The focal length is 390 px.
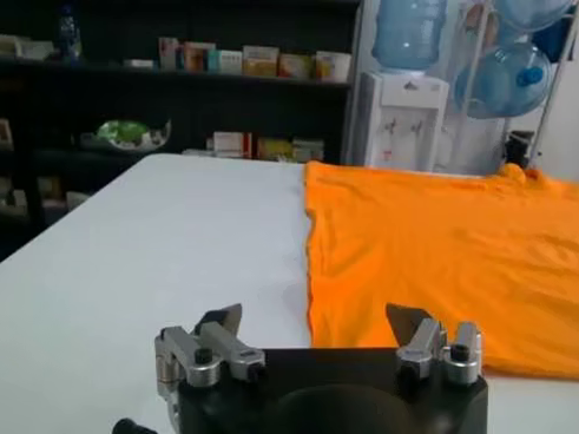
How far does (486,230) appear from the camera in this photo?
1.510ft

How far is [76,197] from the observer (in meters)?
1.88

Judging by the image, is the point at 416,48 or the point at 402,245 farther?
the point at 416,48

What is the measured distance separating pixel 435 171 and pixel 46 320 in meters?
1.94

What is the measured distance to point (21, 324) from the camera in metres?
0.28

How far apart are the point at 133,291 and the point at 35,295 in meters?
0.07

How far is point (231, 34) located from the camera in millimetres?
1754

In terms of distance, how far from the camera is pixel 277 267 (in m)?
0.37

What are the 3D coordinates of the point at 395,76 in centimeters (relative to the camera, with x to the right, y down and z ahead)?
(41.4, -54.8, 149.8)

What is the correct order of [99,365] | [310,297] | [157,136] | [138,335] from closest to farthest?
1. [99,365]
2. [138,335]
3. [310,297]
4. [157,136]

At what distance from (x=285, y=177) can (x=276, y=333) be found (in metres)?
0.35

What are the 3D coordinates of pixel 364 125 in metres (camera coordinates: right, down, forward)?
(0.314, -0.378, 1.603)

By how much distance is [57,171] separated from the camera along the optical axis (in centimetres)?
203.5

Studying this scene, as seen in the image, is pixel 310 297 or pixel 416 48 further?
pixel 416 48

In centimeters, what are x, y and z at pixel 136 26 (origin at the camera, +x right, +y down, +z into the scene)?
(-68.9, -85.5, 175.7)

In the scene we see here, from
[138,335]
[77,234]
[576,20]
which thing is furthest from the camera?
[576,20]

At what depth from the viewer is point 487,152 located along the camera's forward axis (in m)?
1.95

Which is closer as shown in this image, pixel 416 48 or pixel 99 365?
pixel 99 365

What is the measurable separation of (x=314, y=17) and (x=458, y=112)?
76.5 cm

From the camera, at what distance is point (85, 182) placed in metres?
2.05

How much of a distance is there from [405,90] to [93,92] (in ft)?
4.71

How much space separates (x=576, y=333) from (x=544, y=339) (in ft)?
0.11

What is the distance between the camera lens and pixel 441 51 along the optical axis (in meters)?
1.68
